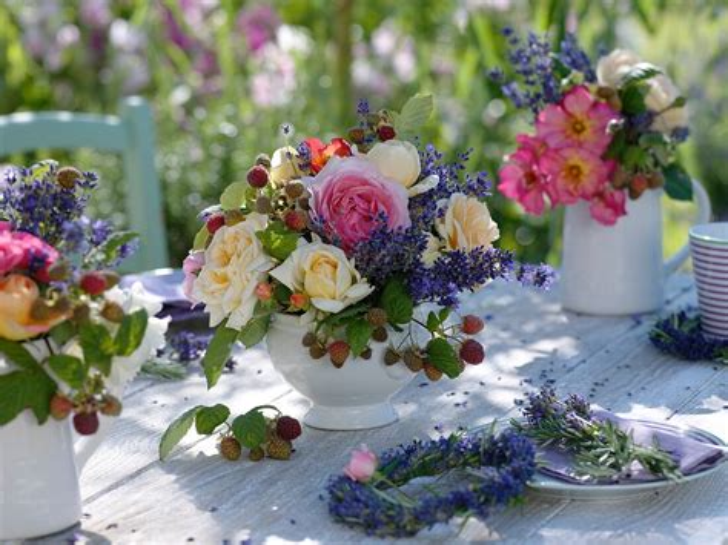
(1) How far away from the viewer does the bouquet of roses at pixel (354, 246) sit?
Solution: 1.57 meters
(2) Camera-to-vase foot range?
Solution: 1.67 meters
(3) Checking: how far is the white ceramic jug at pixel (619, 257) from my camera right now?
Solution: 2.02 meters
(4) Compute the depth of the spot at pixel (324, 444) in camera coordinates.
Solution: 1.63 meters
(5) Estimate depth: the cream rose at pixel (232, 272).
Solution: 1.59 meters
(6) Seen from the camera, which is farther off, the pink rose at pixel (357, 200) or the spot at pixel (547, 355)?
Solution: the spot at pixel (547, 355)
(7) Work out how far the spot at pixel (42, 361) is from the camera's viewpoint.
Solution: 1.40 meters
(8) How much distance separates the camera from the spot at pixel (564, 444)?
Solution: 1.57 meters
